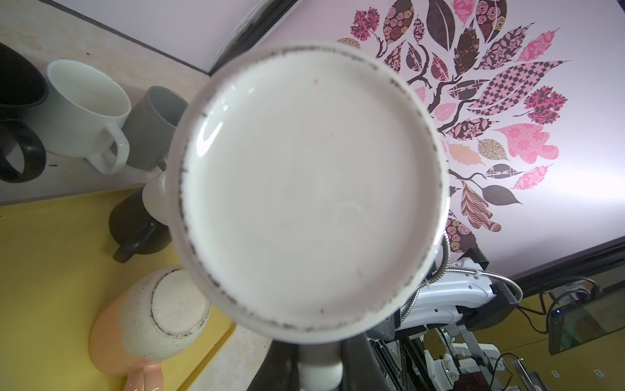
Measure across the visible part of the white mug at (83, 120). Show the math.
Real span ≈ 11.5 cm
Edge pixels: (69, 156), (103, 73)
Span in the image = sqrt((103 - 69)^2 + (156 - 73)^2) = 90 px
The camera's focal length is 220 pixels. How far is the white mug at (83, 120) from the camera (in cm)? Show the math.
Distance = focal length * real span / span in the image = 220 * 11.5 / 90 = 28.1 cm
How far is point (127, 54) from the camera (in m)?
0.475
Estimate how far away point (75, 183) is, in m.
0.291
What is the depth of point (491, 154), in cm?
58.8
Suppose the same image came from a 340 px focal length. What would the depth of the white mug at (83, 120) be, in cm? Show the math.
Distance = focal length * real span / span in the image = 340 * 11.5 / 90 = 43.4 cm
